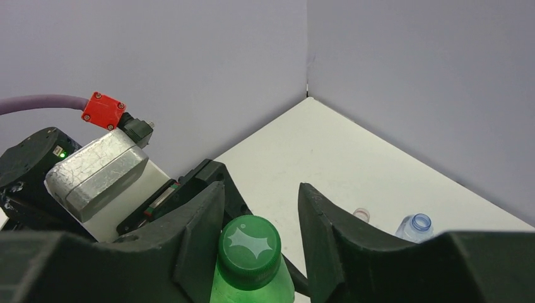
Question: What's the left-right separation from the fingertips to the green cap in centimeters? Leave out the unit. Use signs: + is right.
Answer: -0.4

